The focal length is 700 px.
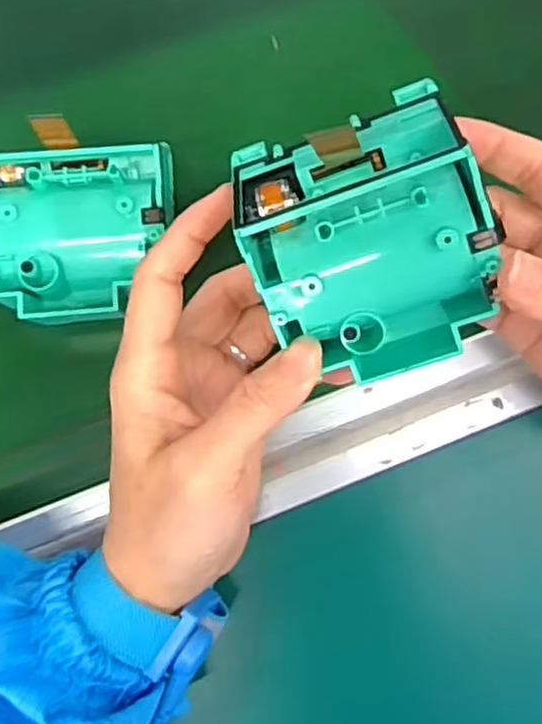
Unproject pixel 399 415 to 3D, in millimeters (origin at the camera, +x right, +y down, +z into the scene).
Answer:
(54, 22, 291)

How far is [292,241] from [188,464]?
0.075m

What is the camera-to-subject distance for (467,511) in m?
0.492

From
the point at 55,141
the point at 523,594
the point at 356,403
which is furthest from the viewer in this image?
the point at 523,594

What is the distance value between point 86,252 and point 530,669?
400mm

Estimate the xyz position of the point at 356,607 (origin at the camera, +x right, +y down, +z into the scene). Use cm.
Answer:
(6.2, 17.6, 50.7)

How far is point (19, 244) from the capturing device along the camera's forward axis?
268 millimetres

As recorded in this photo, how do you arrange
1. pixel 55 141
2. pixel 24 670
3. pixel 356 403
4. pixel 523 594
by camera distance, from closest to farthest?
pixel 24 670
pixel 55 141
pixel 356 403
pixel 523 594

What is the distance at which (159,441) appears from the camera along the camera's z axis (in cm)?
22.2

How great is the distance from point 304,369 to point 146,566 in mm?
81

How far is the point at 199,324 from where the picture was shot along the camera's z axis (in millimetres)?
247

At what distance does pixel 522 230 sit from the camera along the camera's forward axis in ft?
0.793

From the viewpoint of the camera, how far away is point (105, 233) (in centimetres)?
26.8

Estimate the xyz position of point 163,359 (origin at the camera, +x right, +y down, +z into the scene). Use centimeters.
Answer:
(-3.5, -0.1, 23.0)

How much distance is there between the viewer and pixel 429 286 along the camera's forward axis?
0.213 metres

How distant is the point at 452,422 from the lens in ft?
0.952

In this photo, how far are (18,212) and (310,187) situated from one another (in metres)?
0.117

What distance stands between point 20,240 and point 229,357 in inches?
3.58

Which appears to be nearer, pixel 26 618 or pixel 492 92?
pixel 26 618

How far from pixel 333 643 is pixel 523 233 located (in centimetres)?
36.2

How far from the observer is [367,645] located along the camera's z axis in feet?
1.645

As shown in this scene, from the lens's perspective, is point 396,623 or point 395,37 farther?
point 396,623

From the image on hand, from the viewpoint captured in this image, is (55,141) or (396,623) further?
(396,623)
